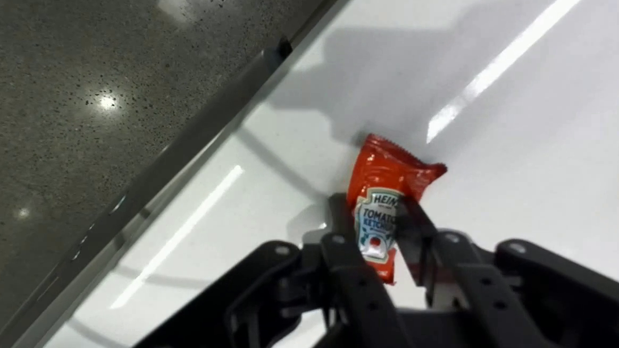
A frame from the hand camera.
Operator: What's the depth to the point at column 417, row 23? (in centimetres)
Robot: 14 centimetres
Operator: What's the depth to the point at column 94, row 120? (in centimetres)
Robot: 101 centimetres
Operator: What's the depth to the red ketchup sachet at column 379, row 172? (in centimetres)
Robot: 16 centimetres
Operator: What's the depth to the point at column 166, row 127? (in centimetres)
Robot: 103 centimetres
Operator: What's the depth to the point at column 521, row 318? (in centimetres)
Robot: 8 centimetres
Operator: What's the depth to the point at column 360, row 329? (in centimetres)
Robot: 8 centimetres
